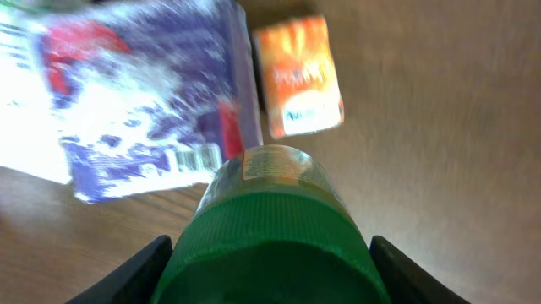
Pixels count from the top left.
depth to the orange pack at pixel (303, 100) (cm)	19.6
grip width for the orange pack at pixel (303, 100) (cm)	5.2
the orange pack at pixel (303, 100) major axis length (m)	0.078
